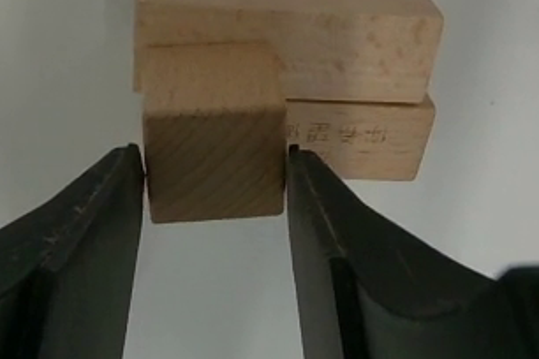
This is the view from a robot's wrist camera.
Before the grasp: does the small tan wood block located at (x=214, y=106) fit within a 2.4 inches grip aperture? yes
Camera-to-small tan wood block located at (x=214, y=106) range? roughly 5.5 inches
